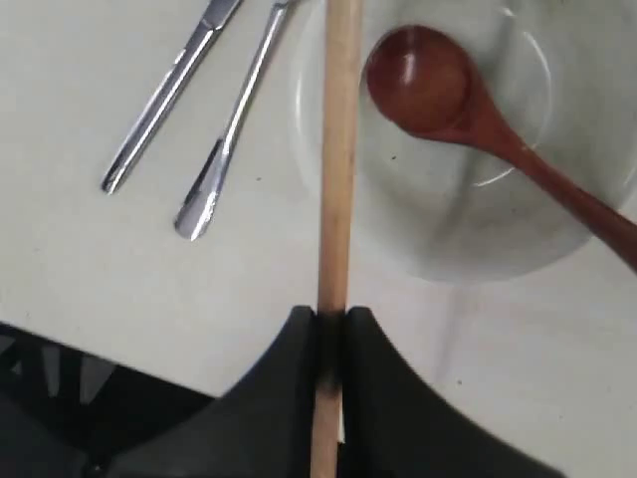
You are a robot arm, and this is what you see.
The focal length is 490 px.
farther target (the point at (406, 333), the point at (74, 199)): point at (74, 199)
the point at (265, 332) camera depth (cm): 27
Euclidean distance the cream bowl at (439, 254) to the red-brown spoon at (419, 81) (cm): 7
the red-brown spoon at (419, 81) depth estimate (cm): 19
